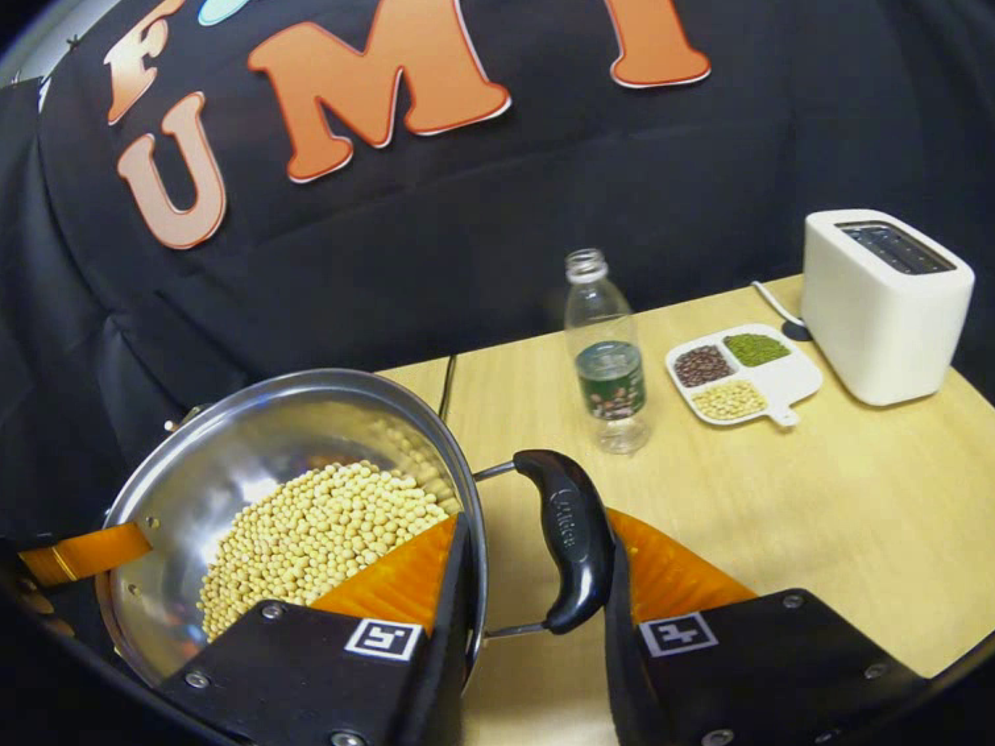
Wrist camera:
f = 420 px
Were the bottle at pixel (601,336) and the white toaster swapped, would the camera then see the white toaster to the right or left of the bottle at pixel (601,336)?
left
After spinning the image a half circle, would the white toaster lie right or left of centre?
left
